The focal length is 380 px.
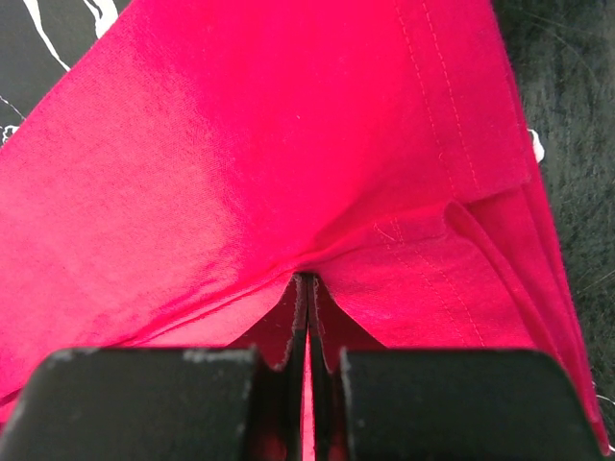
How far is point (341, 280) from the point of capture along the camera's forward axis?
14.3cm

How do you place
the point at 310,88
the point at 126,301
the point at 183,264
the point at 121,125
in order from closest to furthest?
1. the point at 310,88
2. the point at 121,125
3. the point at 183,264
4. the point at 126,301

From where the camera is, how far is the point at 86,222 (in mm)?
168

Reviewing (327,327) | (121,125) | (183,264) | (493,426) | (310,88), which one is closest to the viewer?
(493,426)

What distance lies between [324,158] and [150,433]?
10.2 centimetres

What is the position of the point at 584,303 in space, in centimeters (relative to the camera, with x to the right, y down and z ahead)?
(9.2, 2.3, 12.5)

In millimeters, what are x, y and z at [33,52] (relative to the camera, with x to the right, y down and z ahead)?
(-101, -66, 135)

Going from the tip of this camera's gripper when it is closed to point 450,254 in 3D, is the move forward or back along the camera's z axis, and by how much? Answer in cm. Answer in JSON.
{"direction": "back", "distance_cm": 2.4}

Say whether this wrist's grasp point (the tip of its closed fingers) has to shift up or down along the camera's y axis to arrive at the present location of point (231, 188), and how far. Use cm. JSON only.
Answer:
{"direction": "up", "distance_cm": 3.6}

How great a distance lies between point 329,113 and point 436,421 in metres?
0.100

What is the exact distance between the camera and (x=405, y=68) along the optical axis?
0.103m

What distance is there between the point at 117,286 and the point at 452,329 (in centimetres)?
15.5

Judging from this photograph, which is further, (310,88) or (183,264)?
(183,264)

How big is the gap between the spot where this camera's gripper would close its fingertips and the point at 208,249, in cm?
4.3

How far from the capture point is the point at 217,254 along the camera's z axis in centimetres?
15.5

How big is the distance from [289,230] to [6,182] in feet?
0.441

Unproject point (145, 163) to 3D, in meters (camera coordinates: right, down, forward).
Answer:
(-0.063, -0.027, 0.143)

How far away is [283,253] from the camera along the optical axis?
14.5cm

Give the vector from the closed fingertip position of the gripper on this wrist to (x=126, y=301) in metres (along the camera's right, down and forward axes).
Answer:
(-0.091, 0.014, 0.038)

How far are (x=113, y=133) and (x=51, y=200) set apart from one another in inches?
2.15

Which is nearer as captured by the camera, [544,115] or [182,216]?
[544,115]

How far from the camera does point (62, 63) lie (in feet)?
0.440

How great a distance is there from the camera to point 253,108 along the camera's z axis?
121 millimetres

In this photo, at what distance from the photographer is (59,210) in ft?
0.553

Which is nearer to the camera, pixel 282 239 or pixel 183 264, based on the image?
pixel 282 239

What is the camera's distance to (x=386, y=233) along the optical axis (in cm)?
12.8
